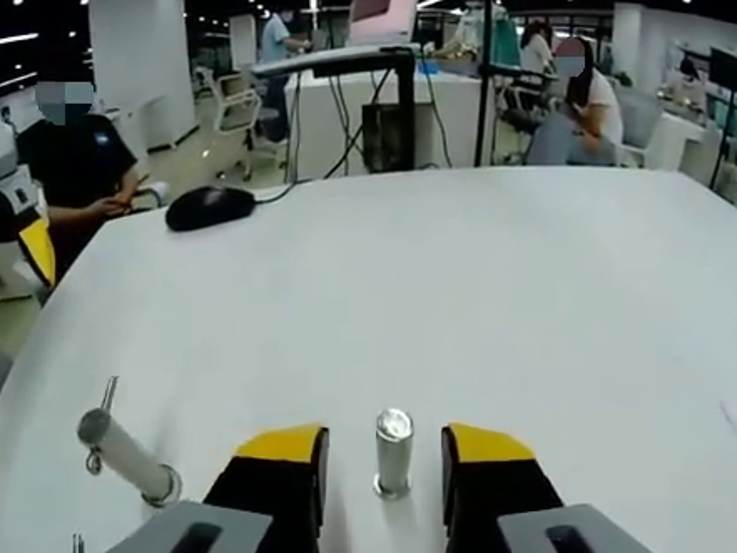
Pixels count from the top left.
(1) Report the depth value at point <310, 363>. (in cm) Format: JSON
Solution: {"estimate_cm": 21.5}
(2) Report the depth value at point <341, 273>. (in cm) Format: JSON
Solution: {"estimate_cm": 29.2}
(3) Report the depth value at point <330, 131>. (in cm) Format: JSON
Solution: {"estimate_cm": 178.9}
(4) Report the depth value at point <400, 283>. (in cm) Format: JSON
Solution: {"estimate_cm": 27.8}
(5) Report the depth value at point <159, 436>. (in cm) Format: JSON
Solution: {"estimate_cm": 16.6}
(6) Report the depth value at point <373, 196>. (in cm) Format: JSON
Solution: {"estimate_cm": 41.5}
